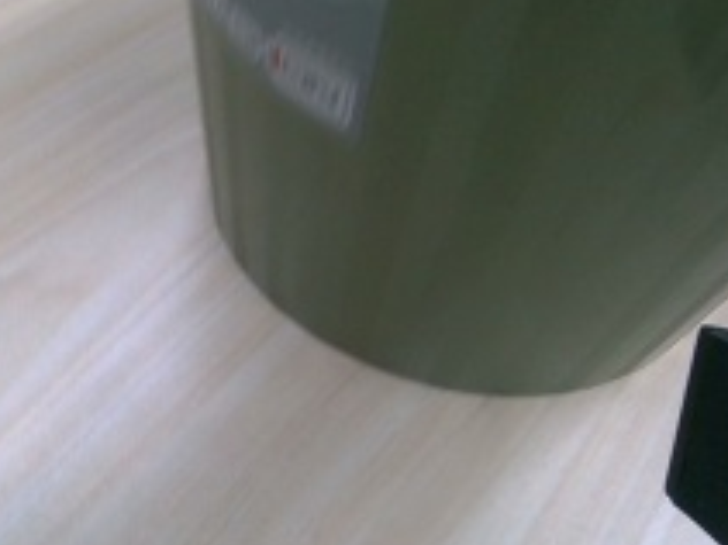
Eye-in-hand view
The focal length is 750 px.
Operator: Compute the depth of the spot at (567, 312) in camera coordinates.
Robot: 17.3 cm
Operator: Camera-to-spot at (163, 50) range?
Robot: 28.3 cm
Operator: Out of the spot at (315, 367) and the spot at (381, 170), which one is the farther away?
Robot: The spot at (315, 367)
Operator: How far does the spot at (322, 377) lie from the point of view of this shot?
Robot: 20.2 cm
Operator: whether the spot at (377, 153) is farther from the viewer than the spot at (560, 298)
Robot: No
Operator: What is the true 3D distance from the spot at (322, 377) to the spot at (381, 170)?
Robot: 7.3 cm
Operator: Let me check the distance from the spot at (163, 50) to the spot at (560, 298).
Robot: 18.9 cm
